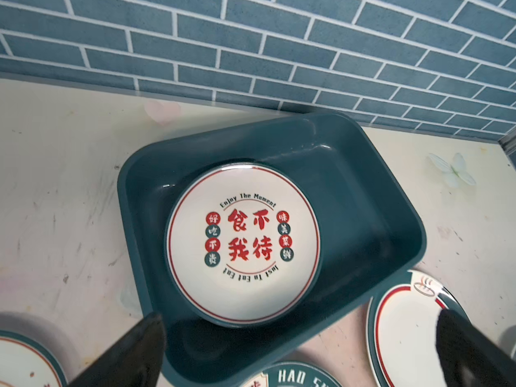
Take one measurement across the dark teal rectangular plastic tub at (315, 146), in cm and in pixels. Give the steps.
Actual size: about 35.5 cm
Edges: (135, 278), (417, 214)
Size in the image = sqrt((417 - 135)^2 + (278 - 214)^2) = 289 px
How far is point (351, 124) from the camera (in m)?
0.46
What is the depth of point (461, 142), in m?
0.67
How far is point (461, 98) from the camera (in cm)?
60.5
